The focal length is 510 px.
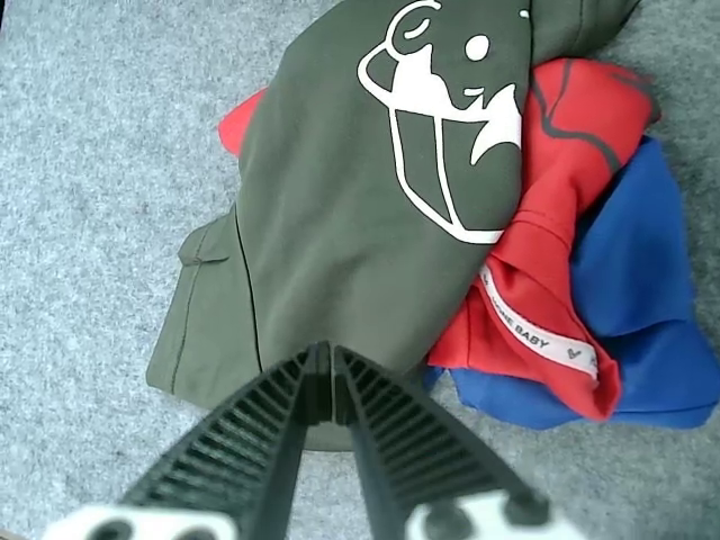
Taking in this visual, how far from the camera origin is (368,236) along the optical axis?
0.750 feet

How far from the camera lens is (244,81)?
309mm

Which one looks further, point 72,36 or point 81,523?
point 72,36

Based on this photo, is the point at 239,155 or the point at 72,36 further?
the point at 72,36

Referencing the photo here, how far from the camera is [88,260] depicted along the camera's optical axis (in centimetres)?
33.9

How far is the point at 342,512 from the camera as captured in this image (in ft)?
0.918

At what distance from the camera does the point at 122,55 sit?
338mm

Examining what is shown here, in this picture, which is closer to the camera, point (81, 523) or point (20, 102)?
point (81, 523)

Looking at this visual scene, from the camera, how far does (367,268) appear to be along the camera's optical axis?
0.228 meters

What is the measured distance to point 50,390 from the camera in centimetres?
34.3

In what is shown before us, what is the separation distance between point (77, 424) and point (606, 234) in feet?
1.096

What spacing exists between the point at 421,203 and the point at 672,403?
5.26 inches

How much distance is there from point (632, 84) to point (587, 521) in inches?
7.73

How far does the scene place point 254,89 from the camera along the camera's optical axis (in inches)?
12.06

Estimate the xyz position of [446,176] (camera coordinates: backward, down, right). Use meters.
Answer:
(-0.213, -0.040, 0.037)

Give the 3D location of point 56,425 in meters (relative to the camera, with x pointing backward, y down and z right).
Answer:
(-0.340, 0.104, -0.201)

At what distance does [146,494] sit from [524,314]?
0.140 metres

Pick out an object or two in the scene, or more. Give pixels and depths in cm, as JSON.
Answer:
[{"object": "blue shirt", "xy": [641, 281], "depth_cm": 18.4}, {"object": "red shirt", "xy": [563, 168], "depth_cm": 18.1}]
